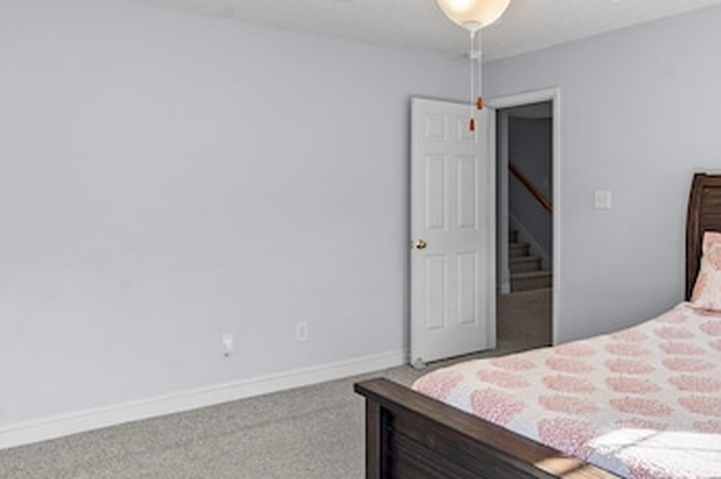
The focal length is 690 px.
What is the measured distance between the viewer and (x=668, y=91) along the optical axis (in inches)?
151

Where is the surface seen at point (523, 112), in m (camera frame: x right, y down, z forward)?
(1.96, -1.52, 7.96)

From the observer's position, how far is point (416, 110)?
4903mm

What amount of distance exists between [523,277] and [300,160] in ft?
14.4

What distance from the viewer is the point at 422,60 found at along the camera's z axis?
5.04 meters

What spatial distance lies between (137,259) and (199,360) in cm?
71

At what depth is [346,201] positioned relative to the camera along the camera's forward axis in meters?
4.78

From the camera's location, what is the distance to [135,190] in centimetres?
405

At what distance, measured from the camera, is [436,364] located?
509cm

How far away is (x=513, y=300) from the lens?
7428 millimetres

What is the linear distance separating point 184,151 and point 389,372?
204 cm

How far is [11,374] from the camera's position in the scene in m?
3.78

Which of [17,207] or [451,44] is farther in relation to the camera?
[451,44]

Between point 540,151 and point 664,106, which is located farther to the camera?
point 540,151

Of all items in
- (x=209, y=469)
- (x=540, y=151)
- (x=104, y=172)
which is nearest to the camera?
(x=209, y=469)

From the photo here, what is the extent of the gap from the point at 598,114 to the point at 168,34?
2683mm

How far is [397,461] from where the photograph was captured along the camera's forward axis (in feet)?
7.69

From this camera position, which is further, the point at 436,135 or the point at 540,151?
the point at 540,151

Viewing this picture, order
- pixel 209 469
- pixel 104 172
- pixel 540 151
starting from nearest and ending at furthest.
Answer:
pixel 209 469, pixel 104 172, pixel 540 151

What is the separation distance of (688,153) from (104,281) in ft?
11.0

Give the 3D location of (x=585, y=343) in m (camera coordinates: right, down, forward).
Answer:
(0.89, 0.41, 2.64)

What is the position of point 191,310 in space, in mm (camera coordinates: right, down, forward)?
(-969, 409, 4257)

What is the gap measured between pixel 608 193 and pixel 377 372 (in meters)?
2.03
